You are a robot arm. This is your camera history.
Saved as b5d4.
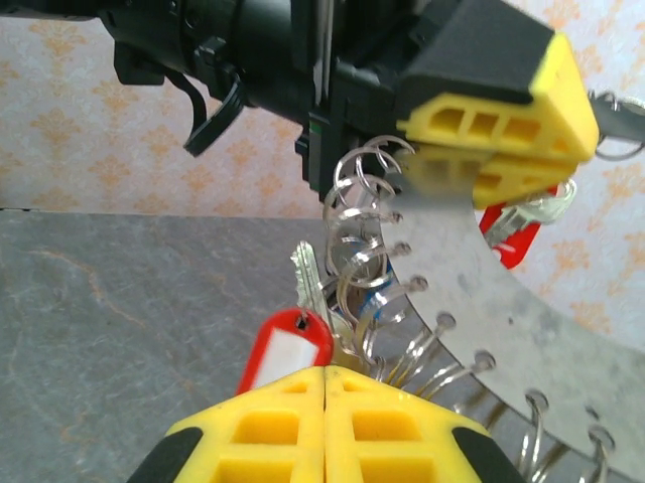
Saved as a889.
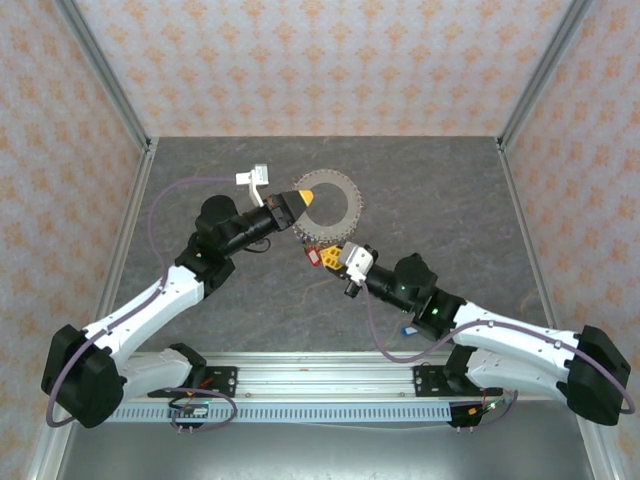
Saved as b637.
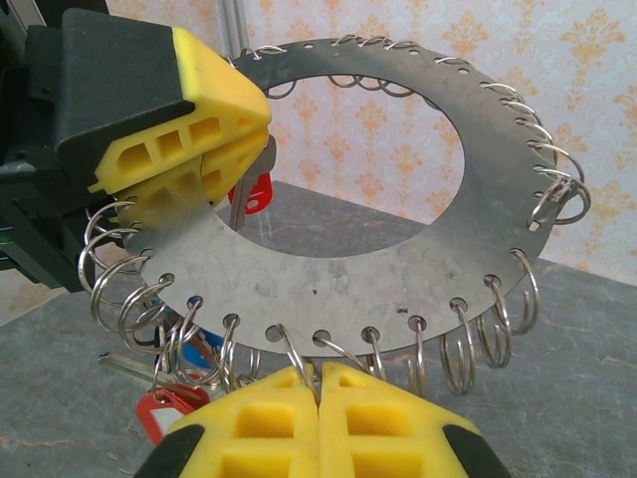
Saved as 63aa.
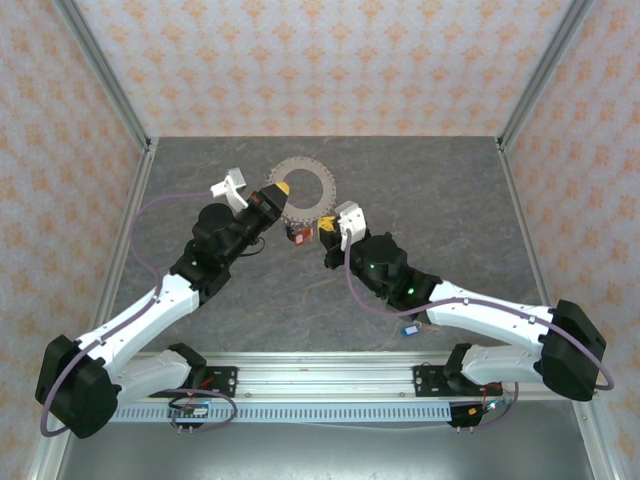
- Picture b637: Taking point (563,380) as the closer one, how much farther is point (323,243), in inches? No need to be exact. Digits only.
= 9
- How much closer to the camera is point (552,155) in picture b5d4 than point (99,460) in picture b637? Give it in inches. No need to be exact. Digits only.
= 9
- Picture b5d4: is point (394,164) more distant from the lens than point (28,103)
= no
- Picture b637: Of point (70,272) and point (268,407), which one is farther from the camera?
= point (70,272)
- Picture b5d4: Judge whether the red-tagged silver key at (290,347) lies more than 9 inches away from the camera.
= no
